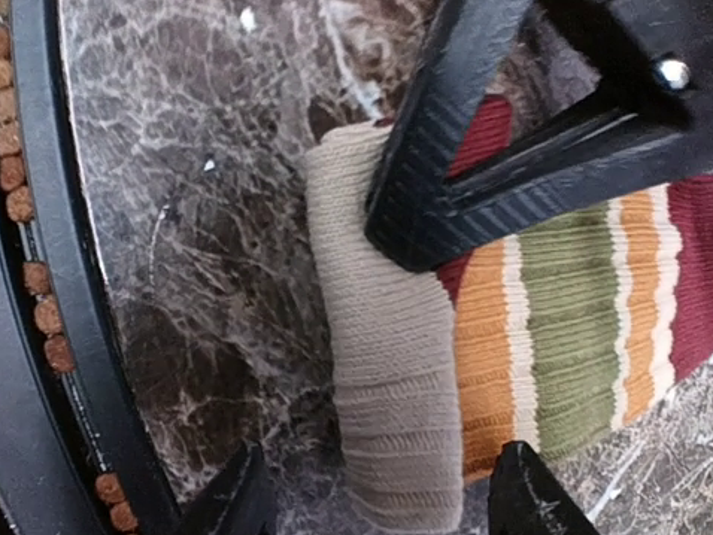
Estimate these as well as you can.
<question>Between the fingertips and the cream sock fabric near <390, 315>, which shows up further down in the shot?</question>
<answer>The fingertips</answer>
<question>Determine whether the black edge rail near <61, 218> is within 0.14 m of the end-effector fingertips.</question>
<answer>Yep</answer>
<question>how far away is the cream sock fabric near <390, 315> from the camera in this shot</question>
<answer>0.099 m</answer>
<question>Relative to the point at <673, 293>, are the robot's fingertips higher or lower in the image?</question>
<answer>Lower</answer>
